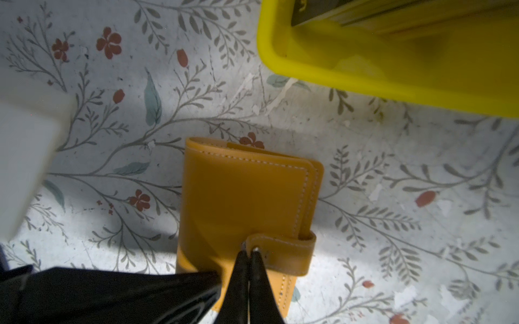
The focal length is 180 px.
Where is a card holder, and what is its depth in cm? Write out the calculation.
Position in the image: (241, 202)
Edges: (180, 221), (315, 236)
Span in pixels = √((315 - 180)² + (236 - 221)²) = 136 px
Real span ≈ 8.0 cm
Distance from the camera = focal length × real span / span in pixels = 180 × 8.0 / 136 = 10.6 cm
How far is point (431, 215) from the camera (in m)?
0.10
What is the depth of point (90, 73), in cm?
11.7
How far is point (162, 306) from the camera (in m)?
0.08
